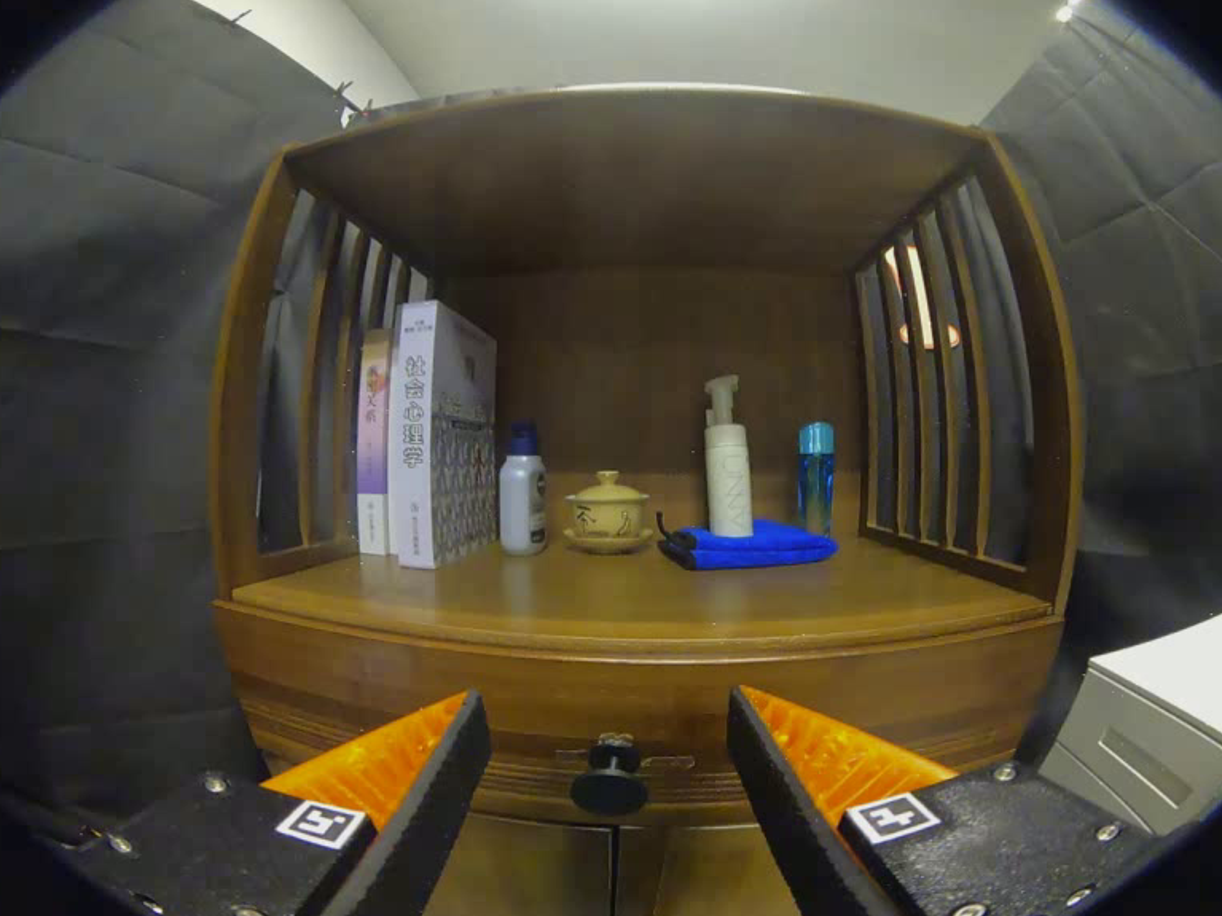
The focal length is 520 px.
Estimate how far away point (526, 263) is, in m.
0.571
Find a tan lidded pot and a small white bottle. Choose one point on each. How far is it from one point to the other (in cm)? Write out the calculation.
Tan lidded pot: at (607, 512), depth: about 46.9 cm
Small white bottle: at (524, 493), depth: about 46.4 cm
Difference in the image plane: about 7.7 cm
Depth difference = 46.9 - 46.4 = 0.5 cm
Total distance = sqrt(difference in the image plane^2 + depth difference^2) = sqrt(7.7^2 + 0.5^2) = 7.7 cm
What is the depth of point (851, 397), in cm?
56.9
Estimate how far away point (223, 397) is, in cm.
26.9
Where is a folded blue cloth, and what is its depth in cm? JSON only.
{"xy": [751, 545], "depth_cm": 41.7}
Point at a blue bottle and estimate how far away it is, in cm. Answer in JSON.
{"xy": [814, 475], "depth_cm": 48.2}
